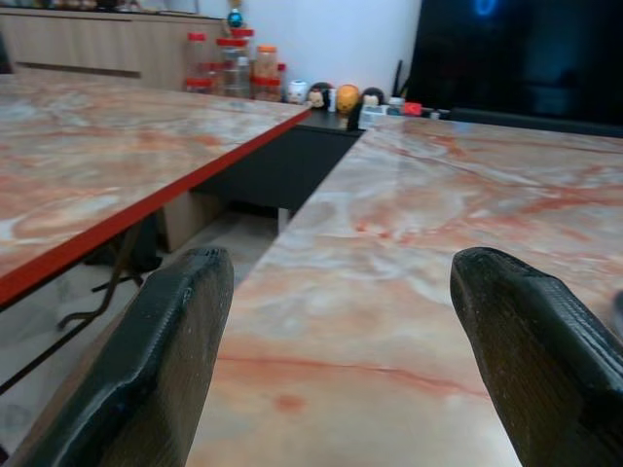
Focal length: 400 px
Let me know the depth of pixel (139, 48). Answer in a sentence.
From the look of it, pixel (139, 48) is 49.9 inches from the camera.
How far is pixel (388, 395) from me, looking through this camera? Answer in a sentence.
Seen from the camera, pixel (388, 395) lies at a depth of 7.6 inches.
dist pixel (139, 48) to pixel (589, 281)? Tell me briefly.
The distance from pixel (139, 48) to pixel (589, 281) is 55.0 inches.
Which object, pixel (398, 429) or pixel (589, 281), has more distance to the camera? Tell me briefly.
For pixel (398, 429) versus pixel (589, 281), the deeper object is pixel (589, 281).
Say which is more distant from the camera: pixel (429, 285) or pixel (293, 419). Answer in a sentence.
In this photo, of pixel (429, 285) and pixel (293, 419), the more distant one is pixel (429, 285).
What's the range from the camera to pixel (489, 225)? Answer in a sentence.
Relative to the camera, pixel (489, 225) sits at a depth of 14.5 inches.
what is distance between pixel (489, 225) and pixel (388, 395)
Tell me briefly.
The estimated distance from pixel (388, 395) to pixel (489, 225) is 9.3 inches.
